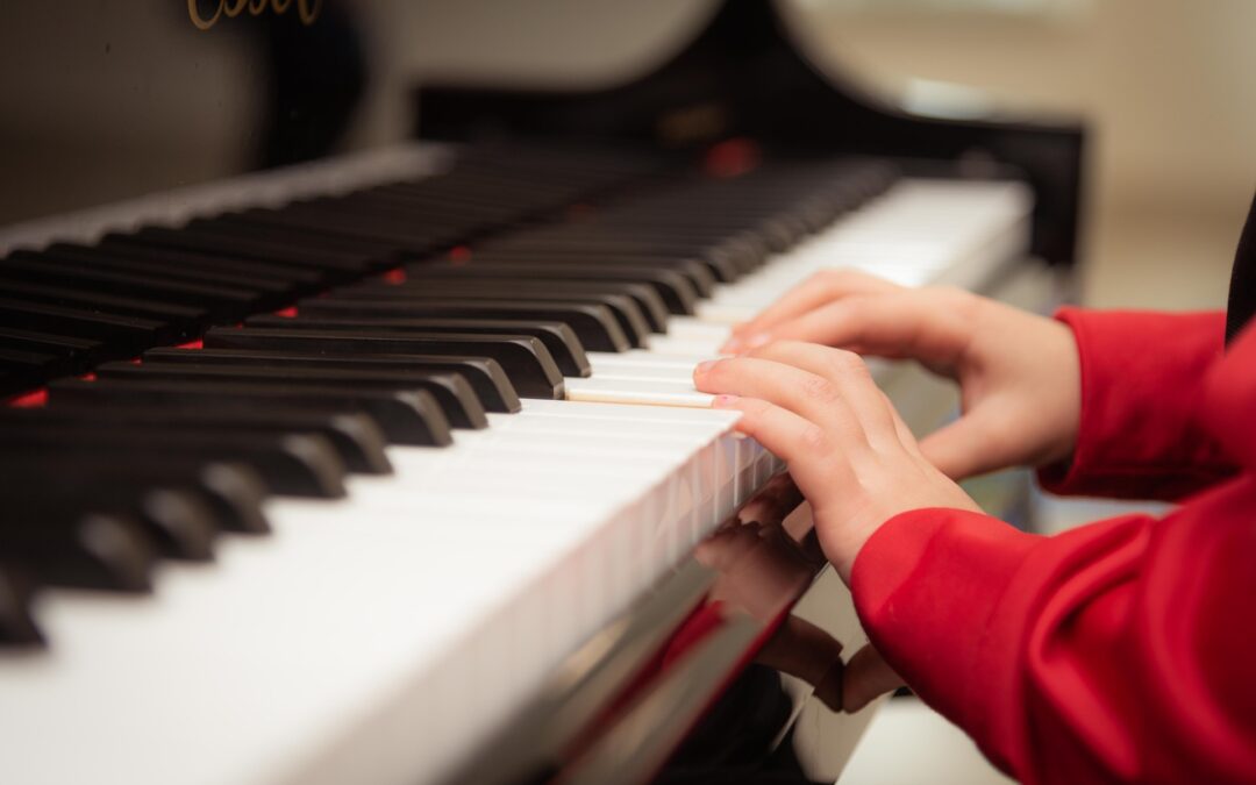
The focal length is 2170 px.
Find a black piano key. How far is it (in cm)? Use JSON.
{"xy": [233, 398], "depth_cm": 49.7}
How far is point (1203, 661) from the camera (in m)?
0.445
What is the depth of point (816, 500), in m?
0.529
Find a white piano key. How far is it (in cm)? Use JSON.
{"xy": [639, 392], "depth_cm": 55.0}
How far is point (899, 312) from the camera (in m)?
0.630
